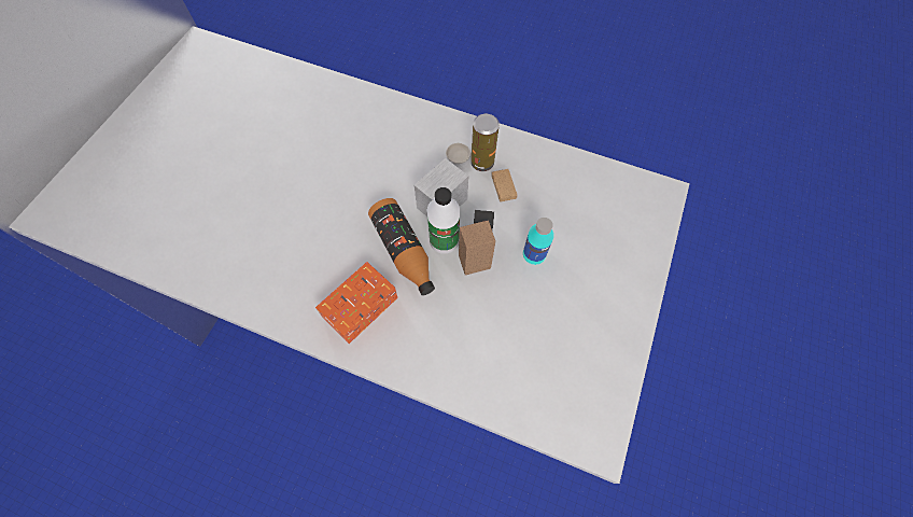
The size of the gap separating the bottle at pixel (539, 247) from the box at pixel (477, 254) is 7 cm.
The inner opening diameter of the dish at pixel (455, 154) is 5 cm.
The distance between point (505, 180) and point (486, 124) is 14 cm.
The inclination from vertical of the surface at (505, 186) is 90°.
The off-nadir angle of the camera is 26°.
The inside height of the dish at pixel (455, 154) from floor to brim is 1 cm.
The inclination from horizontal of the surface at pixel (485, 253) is 90°.
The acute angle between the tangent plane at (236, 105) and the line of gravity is 90°.
